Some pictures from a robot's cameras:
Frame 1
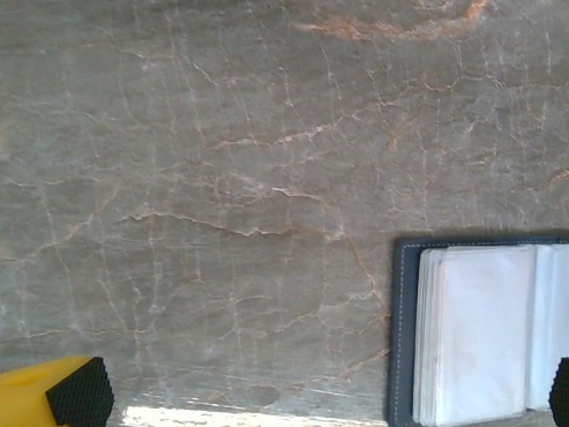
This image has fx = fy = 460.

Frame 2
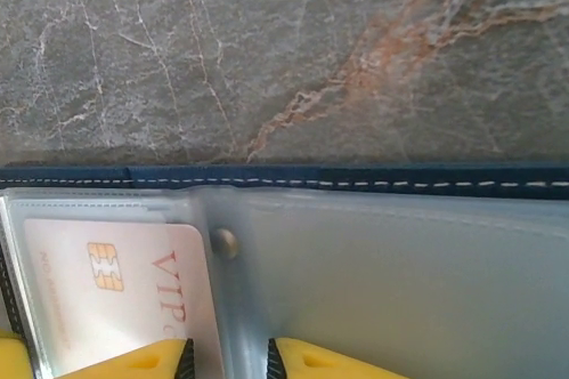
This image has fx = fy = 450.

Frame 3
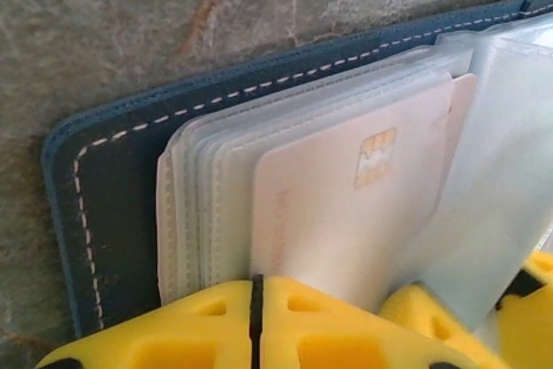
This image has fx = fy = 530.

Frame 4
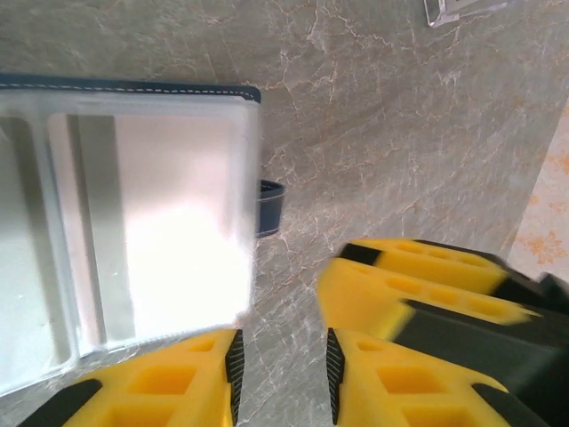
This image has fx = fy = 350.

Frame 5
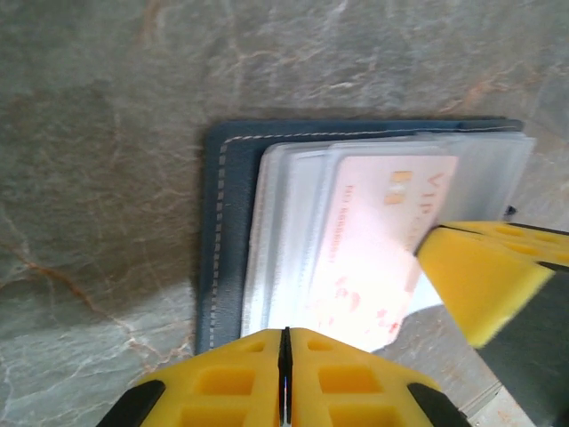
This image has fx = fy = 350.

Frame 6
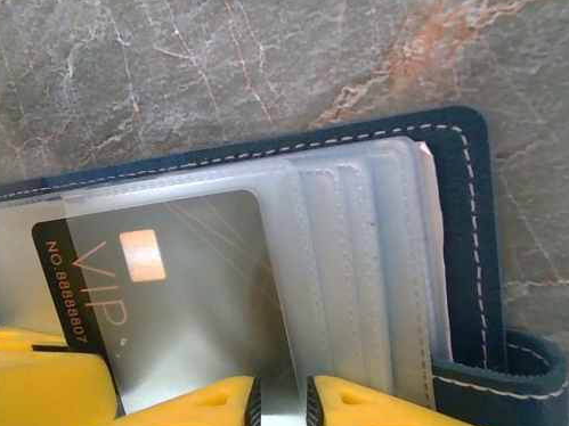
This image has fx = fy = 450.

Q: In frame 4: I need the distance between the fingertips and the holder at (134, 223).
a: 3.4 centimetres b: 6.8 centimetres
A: b
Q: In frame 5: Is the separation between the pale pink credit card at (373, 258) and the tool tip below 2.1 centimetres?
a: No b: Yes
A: a
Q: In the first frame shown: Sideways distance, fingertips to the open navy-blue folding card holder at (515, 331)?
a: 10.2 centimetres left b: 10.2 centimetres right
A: b
